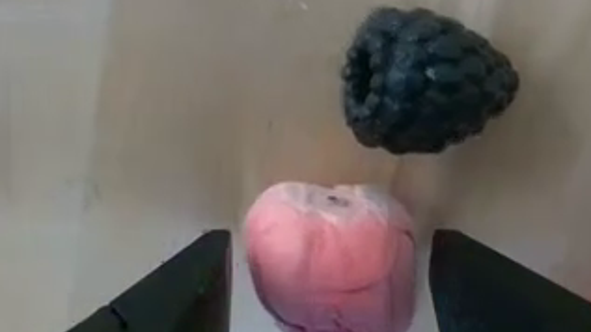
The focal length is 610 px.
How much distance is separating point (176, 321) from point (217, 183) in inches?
1.88

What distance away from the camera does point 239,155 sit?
0.372ft

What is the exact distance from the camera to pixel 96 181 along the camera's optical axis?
0.383ft

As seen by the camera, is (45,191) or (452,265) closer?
(452,265)

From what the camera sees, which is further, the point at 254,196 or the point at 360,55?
the point at 254,196

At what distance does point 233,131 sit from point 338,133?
0.76 inches

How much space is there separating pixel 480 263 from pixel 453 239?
0.01 meters

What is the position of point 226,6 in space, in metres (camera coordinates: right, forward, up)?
(-0.012, 0.104, 0.028)

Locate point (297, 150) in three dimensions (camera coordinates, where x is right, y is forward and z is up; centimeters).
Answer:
(0.0, 11.2, 0.3)

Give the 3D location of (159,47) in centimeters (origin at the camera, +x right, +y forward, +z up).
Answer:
(-2.4, 10.7, 2.1)

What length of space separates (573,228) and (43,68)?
103mm

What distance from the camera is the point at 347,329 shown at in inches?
3.95

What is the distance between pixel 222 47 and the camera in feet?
0.35

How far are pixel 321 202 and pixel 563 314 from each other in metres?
0.04

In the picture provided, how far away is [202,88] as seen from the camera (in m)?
0.11

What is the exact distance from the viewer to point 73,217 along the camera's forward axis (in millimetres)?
120

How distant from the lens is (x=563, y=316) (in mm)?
73

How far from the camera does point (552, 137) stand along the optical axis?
10.9 cm

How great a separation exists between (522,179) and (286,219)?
45 millimetres

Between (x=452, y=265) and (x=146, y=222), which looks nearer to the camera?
(x=452, y=265)

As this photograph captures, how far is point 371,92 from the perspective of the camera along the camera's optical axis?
9.5 centimetres
